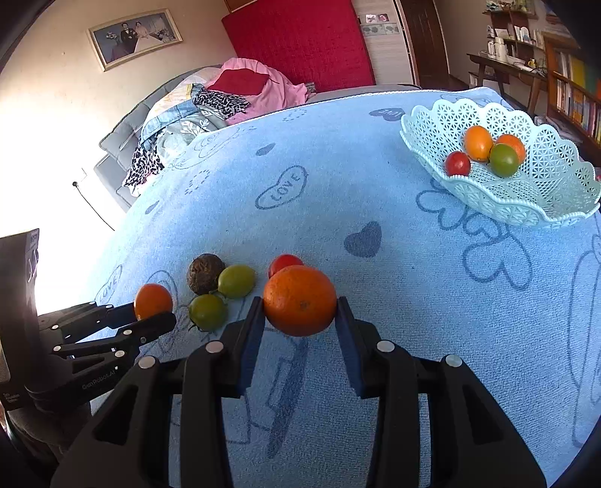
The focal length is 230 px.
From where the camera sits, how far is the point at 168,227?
0.296 metres

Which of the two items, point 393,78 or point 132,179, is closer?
point 132,179

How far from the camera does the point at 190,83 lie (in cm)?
146.5

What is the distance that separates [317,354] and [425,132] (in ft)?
0.774

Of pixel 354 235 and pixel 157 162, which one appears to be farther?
pixel 157 162

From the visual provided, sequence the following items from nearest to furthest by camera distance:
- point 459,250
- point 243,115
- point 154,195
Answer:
point 459,250 → point 154,195 → point 243,115

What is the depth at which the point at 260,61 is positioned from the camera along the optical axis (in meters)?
2.438

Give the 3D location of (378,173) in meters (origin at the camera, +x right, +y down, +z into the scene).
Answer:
(0.087, -0.078, 0.229)

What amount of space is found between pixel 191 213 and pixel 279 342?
23.0 centimetres

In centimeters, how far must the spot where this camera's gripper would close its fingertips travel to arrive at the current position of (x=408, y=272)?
8.3

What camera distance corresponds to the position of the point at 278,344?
15.1 centimetres

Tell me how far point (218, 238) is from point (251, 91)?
5.520 feet

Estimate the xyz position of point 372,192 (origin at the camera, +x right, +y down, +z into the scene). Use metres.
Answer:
(0.073, -0.053, 0.214)

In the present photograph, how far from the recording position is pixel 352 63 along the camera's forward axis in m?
2.137

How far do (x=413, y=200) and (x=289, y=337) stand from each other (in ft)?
0.520

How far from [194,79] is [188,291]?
218.9cm

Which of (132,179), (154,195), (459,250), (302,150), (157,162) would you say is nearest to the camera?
(459,250)

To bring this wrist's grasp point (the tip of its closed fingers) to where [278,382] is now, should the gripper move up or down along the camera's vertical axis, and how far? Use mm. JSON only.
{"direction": "down", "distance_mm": 54}

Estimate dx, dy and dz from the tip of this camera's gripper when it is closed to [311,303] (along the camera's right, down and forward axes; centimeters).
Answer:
(0.6, -0.9, -2.1)

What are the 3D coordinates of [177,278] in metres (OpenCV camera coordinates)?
(-0.131, 0.035, 0.226)

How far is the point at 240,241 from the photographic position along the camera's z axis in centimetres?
23.0

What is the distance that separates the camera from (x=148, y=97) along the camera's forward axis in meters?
1.346

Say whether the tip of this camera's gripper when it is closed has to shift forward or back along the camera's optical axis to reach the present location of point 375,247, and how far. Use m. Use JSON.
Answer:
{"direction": "forward", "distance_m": 0.045}

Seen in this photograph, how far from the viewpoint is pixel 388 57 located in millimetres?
2125

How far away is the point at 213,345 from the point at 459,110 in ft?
1.066

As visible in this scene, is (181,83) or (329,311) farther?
(181,83)

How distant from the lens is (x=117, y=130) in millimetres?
1147
